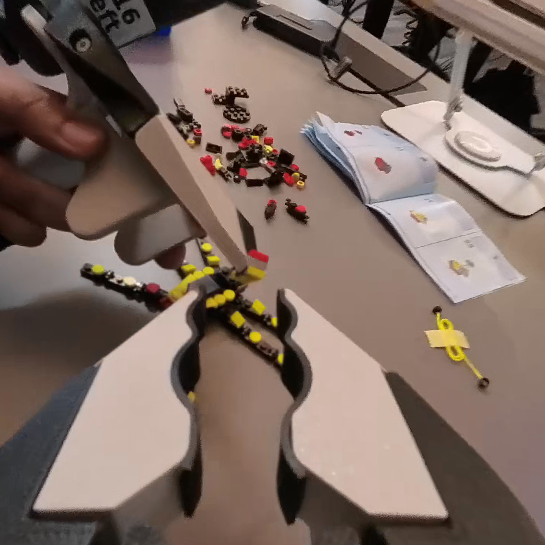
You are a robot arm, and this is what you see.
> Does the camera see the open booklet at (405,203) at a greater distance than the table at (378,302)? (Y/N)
Y
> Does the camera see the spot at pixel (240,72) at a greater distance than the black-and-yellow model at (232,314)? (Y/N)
Y
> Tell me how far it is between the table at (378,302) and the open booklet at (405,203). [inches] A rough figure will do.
6 in
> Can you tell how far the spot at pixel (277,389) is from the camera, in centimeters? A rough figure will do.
Estimated at 24 cm.
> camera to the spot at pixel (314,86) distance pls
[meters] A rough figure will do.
0.58 m from the camera.
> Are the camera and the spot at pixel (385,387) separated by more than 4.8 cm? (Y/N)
Y
